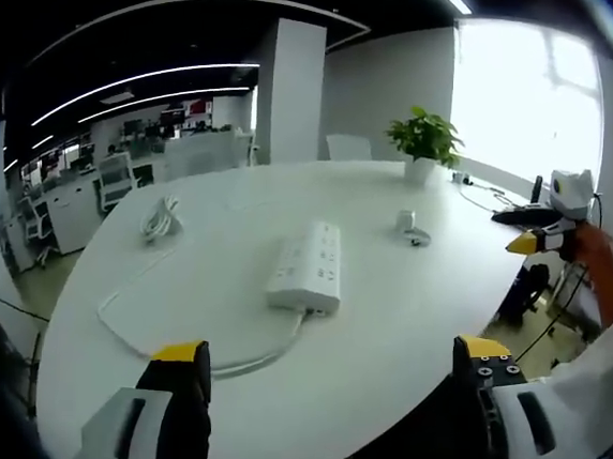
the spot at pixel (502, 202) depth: 31 in.
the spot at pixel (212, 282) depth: 12 in.
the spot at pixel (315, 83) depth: 99 in.
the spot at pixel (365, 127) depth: 113 in.
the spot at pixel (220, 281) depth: 12 in.
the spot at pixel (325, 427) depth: 5 in.
